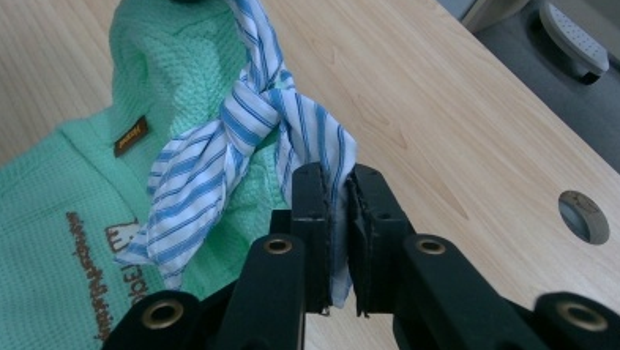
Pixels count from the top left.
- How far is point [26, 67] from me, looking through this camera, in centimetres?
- It's about 22.6cm away.
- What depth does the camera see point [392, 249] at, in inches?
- About 2.8in.
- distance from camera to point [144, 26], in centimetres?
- Point [144, 26] sits about 12.5cm away.
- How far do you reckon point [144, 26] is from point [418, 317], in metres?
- About 0.131m.
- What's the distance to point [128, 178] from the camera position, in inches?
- Point [128, 178] sits about 8.0in away.
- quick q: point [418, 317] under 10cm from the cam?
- yep
